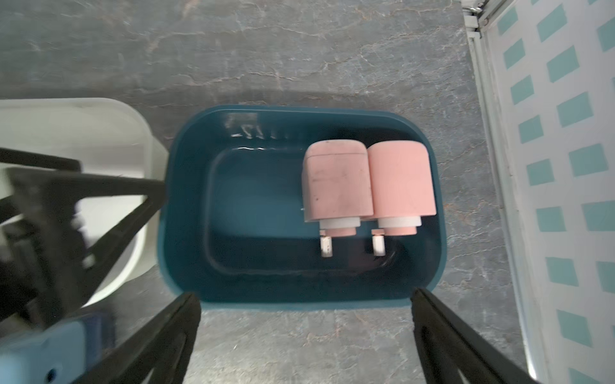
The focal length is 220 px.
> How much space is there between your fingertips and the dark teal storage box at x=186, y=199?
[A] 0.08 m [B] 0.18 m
B
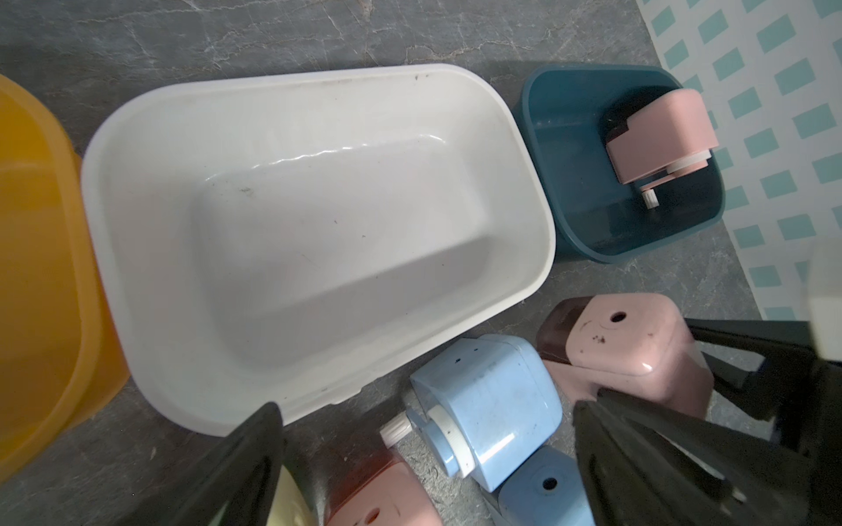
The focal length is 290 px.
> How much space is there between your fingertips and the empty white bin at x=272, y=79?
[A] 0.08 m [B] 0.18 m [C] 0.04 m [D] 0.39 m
B
